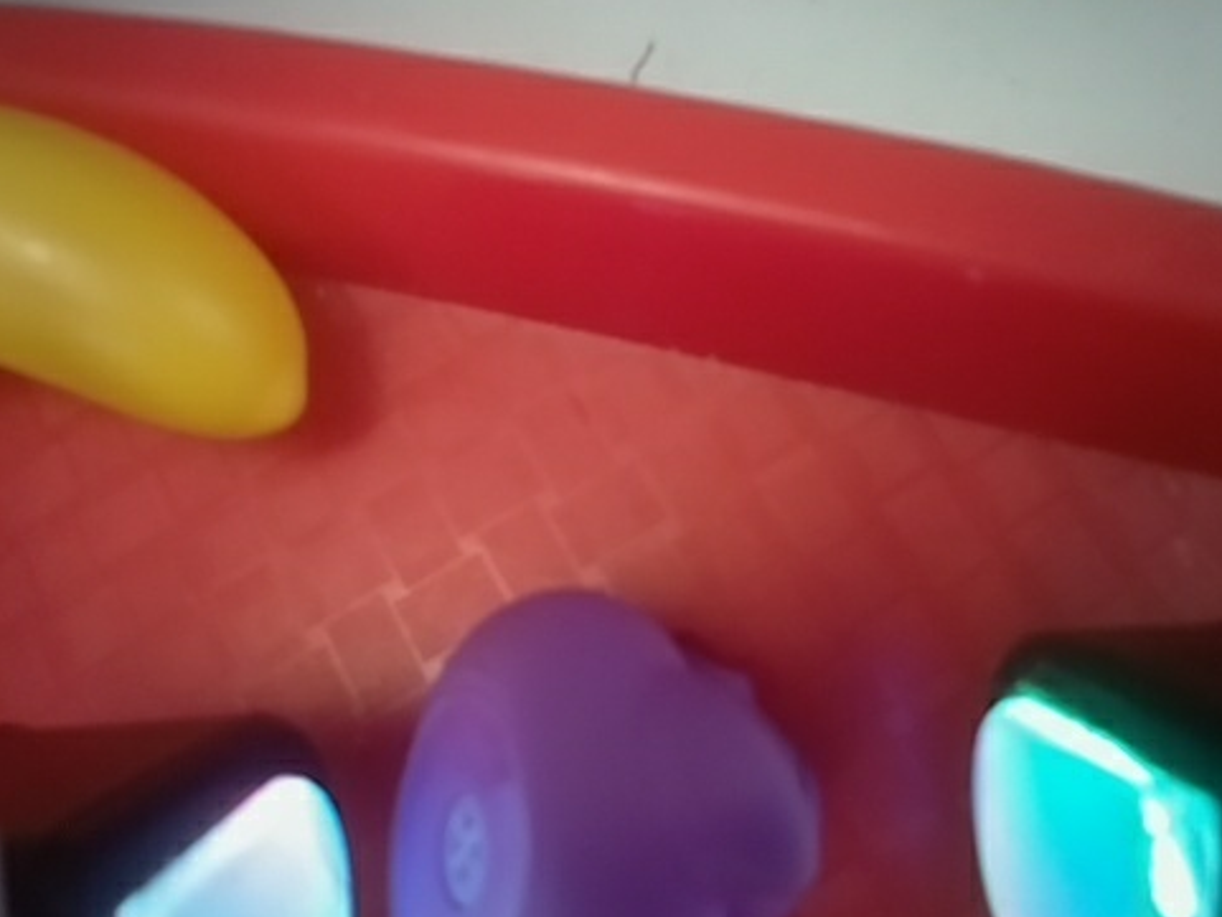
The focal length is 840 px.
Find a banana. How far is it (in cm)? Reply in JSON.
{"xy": [59, 262], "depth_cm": 6.1}
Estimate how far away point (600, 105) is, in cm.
6.7
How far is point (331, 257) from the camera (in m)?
0.08
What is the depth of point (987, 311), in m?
0.07
